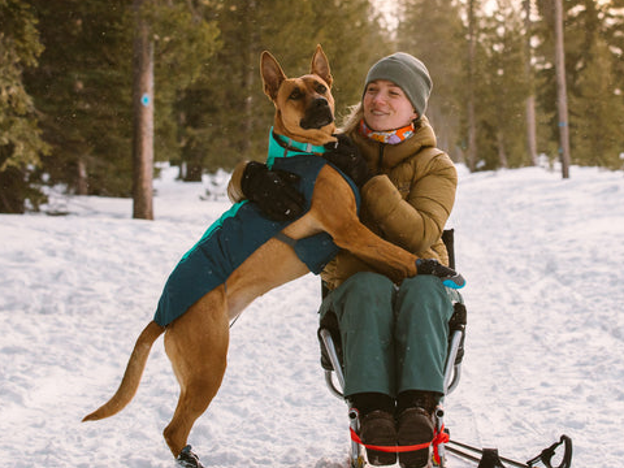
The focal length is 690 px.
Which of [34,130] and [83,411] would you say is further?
[34,130]

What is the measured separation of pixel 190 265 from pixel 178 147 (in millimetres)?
14905

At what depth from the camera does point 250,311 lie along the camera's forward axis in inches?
270

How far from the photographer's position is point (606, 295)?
6557 mm

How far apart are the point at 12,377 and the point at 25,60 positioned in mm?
4003

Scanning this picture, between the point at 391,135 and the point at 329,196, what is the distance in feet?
1.75

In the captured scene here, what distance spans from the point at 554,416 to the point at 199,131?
1572 centimetres

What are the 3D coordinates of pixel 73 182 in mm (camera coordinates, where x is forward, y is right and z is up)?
(15473, -5182, 1134)

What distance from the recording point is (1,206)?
1321 cm

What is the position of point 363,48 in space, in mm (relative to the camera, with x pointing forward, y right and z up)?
(30928, 2349, 8430)

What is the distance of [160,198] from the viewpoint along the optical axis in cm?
1989

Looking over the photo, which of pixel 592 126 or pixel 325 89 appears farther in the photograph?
pixel 592 126

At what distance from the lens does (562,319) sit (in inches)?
235

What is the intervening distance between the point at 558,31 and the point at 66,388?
1840 centimetres

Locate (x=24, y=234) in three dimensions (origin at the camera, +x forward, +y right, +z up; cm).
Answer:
(982, -394, 0)

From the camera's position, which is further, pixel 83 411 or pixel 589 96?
pixel 589 96

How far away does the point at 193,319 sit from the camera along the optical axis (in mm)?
2820

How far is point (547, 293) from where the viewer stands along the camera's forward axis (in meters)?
7.04

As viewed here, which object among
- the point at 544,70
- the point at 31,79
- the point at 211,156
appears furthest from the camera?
the point at 544,70

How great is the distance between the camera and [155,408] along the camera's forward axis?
4146 mm

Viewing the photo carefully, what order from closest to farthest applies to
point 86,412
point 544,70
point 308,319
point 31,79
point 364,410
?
point 364,410 < point 86,412 < point 308,319 < point 31,79 < point 544,70

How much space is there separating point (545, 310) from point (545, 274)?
1.80 metres

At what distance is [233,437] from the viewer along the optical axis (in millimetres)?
3641
